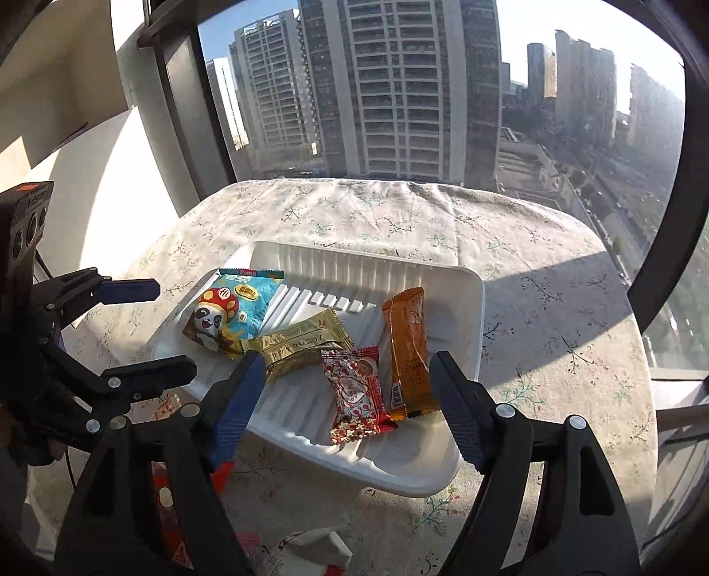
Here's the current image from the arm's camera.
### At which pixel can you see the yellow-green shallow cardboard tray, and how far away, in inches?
no yellow-green shallow cardboard tray in this image

### Where in the image do you see a red patterned wrapper, and how far from the camera (in inches)?
(x=356, y=394), 6.8 inches

### At what distance from the camera does the white ribbed tray located at (x=399, y=469) appear?
5.6 inches

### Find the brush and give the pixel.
no brush in this image

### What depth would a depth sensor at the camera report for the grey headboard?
no grey headboard visible

### Locate the blue panda bag with one point.
(x=235, y=310)

